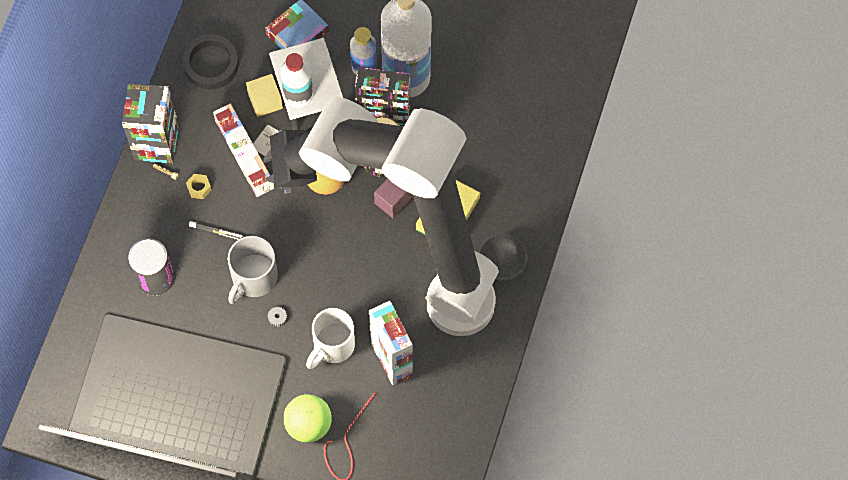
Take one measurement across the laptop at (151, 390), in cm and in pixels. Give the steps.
Actual size ~ 33.0 cm
Edge pixels: (85, 374), (269, 419)
Size in the image = sqrt((269 - 85)**2 + (419 - 374)**2) = 189 px
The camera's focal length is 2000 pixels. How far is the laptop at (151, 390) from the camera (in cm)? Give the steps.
Depth = focal length * actual size / size in the image = 2000 * 33.0 / 189 = 349.2 cm
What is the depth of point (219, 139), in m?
3.63
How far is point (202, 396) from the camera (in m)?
3.45
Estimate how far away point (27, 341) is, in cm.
409.4
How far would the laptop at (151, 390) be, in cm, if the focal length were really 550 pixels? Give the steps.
Depth = focal length * actual size / size in the image = 550 * 33.0 / 189 = 96.0 cm
